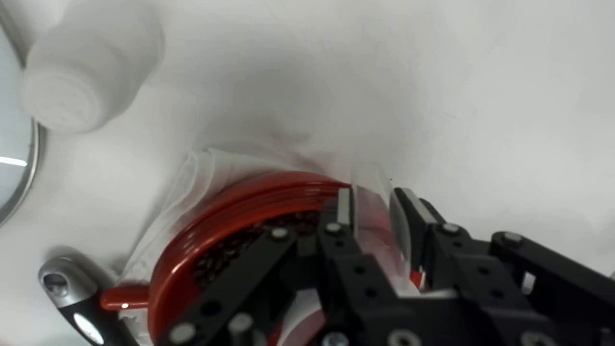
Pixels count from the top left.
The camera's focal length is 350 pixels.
Measured from the camera, the spot at (531, 122) is 27 cm away.
From the spot at (444, 266) to the bowl at (206, 228) it is 11 cm.
When the bowl at (206, 228) and the spot at (42, 326) are compared by distance to the camera, the closer is the bowl at (206, 228).
The spot at (429, 181) lies at roughly 28 cm from the camera.
Of the spot at (580, 136) and the spot at (48, 290), the camera is closer to the spot at (48, 290).
